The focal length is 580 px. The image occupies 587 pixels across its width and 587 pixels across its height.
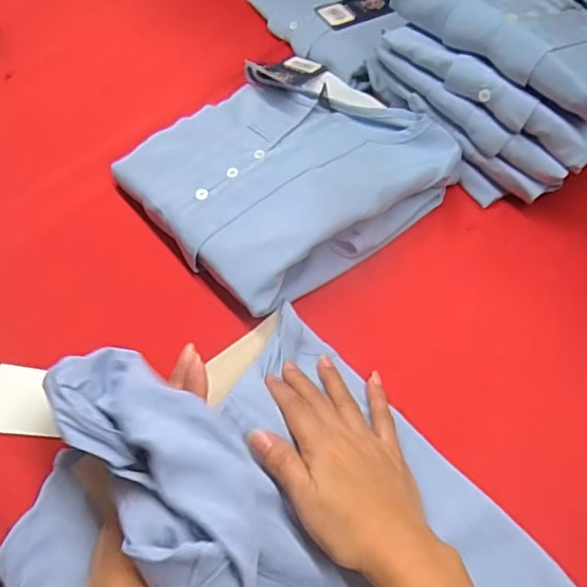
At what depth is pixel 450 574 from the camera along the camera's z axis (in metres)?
0.319

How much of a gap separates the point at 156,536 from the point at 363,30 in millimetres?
567

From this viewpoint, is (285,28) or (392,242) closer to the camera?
(392,242)

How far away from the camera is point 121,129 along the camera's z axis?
632 millimetres

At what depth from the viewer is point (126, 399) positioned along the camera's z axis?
1.113 ft

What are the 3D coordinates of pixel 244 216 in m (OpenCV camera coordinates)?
(-0.041, -0.066, 0.490)

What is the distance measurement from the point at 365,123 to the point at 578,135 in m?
0.188

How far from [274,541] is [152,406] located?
0.382 ft

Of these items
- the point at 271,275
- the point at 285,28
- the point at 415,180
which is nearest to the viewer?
the point at 271,275

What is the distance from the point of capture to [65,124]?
2.039 feet

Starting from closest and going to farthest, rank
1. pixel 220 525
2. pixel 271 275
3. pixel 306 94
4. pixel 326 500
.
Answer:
1. pixel 220 525
2. pixel 326 500
3. pixel 271 275
4. pixel 306 94

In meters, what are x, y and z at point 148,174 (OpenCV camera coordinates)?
(-0.132, -0.108, 0.523)

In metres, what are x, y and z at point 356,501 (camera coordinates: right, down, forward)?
(0.038, 0.125, 0.346)

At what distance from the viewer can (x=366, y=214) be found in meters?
0.490

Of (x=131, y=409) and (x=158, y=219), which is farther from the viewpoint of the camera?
(x=158, y=219)

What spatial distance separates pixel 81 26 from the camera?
0.694m

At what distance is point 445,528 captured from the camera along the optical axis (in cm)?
38.5

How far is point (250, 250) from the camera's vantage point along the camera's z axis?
1.546 feet

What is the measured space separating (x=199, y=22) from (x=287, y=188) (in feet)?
1.100

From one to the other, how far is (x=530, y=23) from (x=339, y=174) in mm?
194

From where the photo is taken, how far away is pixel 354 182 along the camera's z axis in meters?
0.501

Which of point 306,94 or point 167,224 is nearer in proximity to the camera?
point 167,224

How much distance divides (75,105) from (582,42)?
507 mm
